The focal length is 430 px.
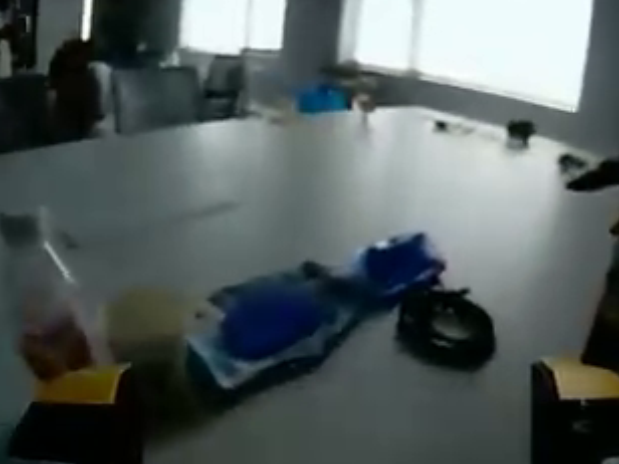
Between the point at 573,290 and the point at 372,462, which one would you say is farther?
the point at 573,290

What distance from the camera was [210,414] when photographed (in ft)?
1.035

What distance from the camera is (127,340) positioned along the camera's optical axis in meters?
0.274

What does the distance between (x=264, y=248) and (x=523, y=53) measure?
220.1cm

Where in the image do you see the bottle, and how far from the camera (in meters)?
(49,298), 0.228 meters

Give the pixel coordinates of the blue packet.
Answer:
[400,264]

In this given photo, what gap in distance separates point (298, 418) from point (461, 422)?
136 millimetres

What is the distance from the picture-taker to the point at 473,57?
228.1cm

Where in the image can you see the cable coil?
(447, 326)

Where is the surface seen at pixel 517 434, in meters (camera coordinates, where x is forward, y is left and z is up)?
(0.301, -0.172, -0.177)

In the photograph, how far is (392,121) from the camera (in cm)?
160.8

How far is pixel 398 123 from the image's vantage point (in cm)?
158.2

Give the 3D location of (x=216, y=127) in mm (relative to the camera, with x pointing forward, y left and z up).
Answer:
(1256, 288, 316)

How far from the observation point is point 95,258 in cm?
50.7

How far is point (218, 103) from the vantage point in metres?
1.935

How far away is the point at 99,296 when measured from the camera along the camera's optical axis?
43.7 cm

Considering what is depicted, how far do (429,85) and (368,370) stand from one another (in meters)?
2.472

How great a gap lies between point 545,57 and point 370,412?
7.695 ft

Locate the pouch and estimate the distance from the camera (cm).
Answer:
(268, 318), 42.1 cm

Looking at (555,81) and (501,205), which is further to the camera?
(555,81)
